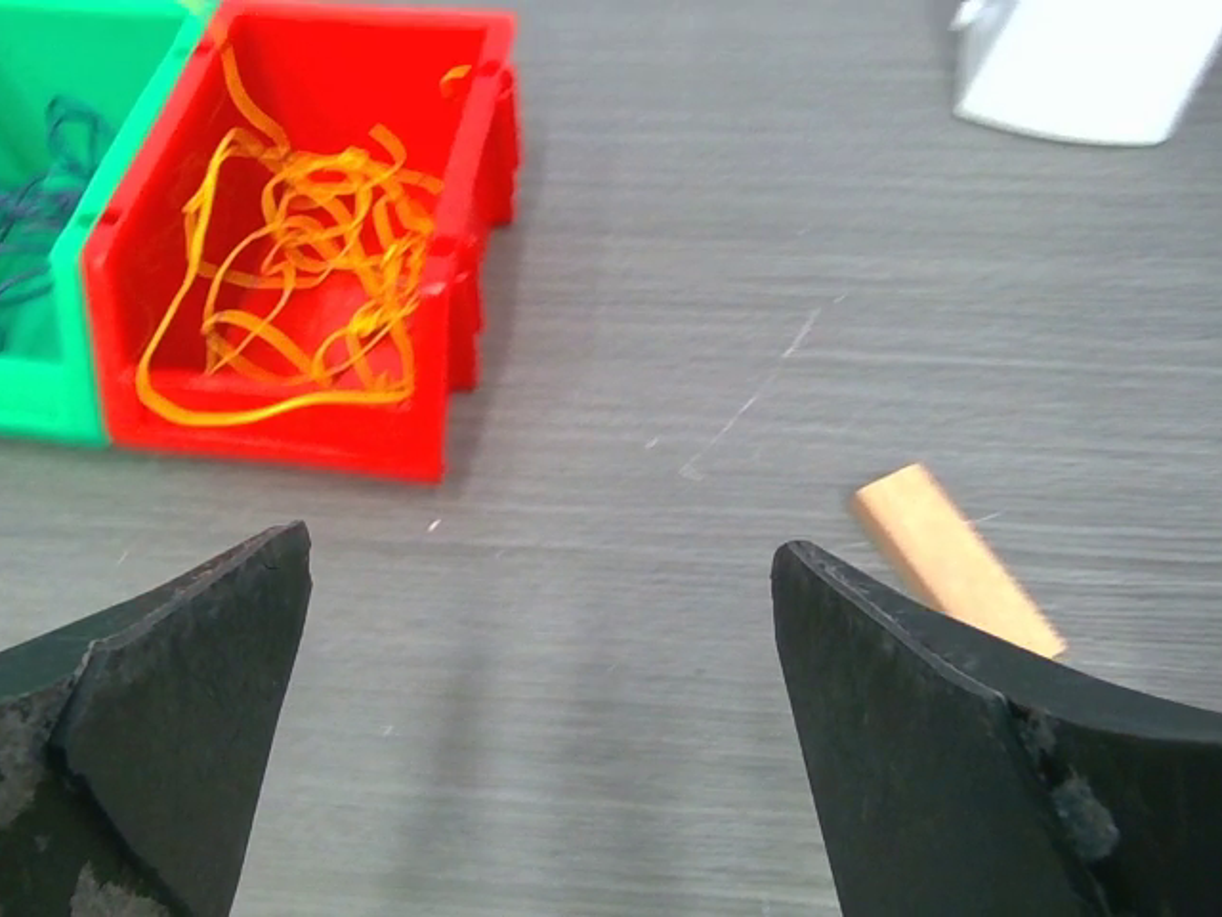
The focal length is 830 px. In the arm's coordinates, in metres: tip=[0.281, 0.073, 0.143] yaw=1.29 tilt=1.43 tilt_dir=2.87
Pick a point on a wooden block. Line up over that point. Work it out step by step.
Wooden block: pixel (932, 545)
Going straight down, the gripper lands at: (569, 729)
Gap right in the image ≈ 0.122 m
Gap up in the image ≈ 0.055 m
Image right, in the arm's axes = (cos(yaw), sin(yaw)) = (cos(1.29), sin(1.29)) = (0.277, 0.961)
Image up, in the arm's axes = (-sin(yaw), cos(yaw)) = (-0.961, 0.277)
Move = gap right × image right + gap up × image up = 0.122 × (0.277, 0.961) + 0.055 × (-0.961, 0.277) = (-0.019, 0.132) m
New position = tip + move = (0.281, 0.073) + (-0.019, 0.132) = (0.262, 0.205) m
Length of the move = √((-0.019)² + 0.132²) = 0.133 m
Lined up before moving (within 0.02 m)? 0.133 ≥ 0.02, so no
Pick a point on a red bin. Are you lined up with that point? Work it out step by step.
Red bin: pixel (348, 67)
Going straight down, the gripper lands at: (569, 729)
Gap right in the image ≈ -0.085 m
Gap up in the image ≈ 0.247 m
Image right, in the arm's axes = (cos(yaw), sin(yaw)) = (cos(1.29), sin(1.29)) = (0.277, 0.961)
Image up, in the arm's axes = (-sin(yaw), cos(yaw)) = (-0.961, 0.277)
Move = gap right × image right + gap up × image up = -0.085 × (0.277, 0.961) + 0.247 × (-0.961, 0.277) = (-0.261, -0.013) m
New position = tip + move = (0.281, 0.073) + (-0.261, -0.013) = (0.020, 0.060) m
Length of the move = √((-0.261)² + (-0.013)²) = 0.261 m
Lined up (within 0.02 m)? 0.261 ≥ 0.02, so no
